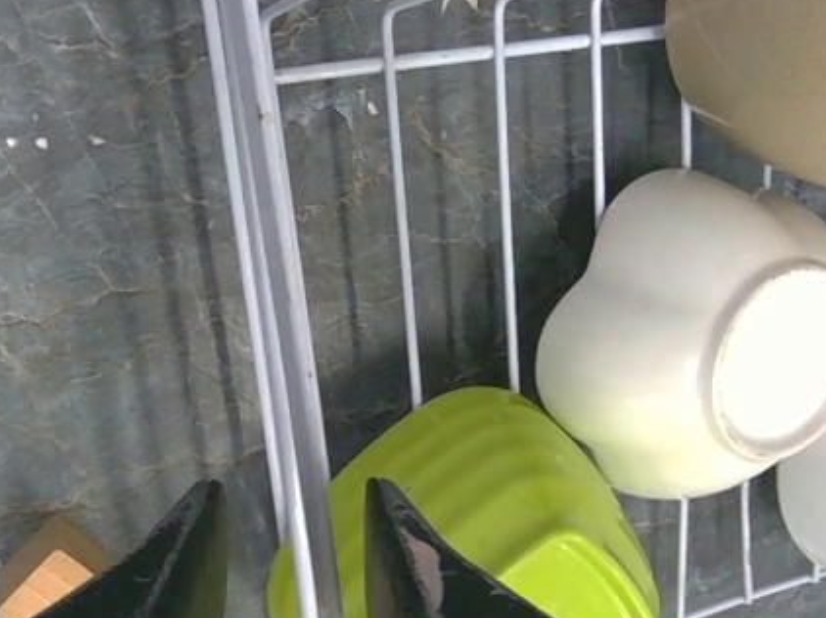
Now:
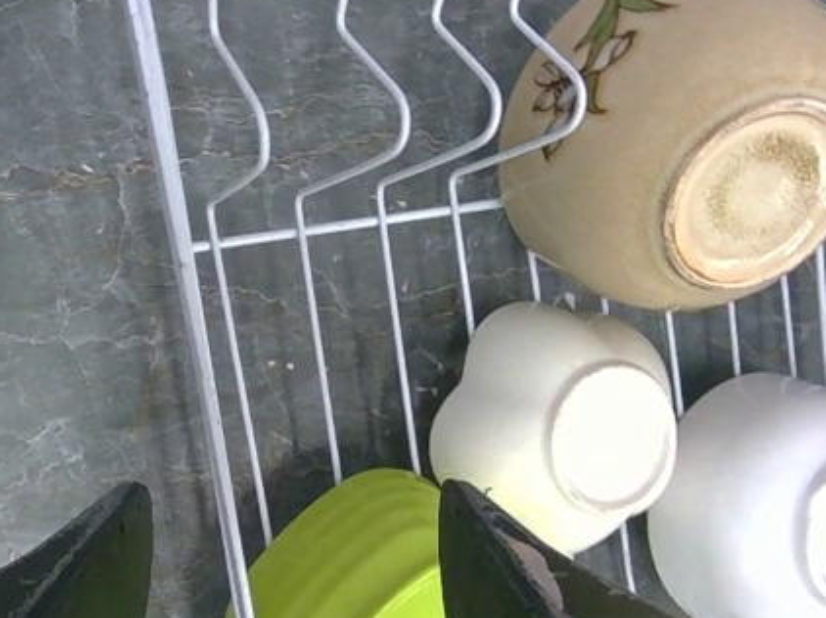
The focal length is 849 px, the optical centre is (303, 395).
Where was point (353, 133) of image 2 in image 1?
out of view
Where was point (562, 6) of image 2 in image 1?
out of view
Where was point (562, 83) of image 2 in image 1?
out of view
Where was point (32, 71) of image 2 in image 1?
out of view
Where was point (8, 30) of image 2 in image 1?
out of view
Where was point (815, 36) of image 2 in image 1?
out of view
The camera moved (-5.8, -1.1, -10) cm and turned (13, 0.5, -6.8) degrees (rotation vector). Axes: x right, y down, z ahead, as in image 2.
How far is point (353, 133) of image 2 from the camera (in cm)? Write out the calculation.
Same point in image 1: out of view, so can't triangulate
Estimated depth ≈ 32.4 cm
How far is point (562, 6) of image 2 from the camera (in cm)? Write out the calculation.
Same point in image 1: out of view, so can't triangulate
Estimated depth ≈ 34.5 cm
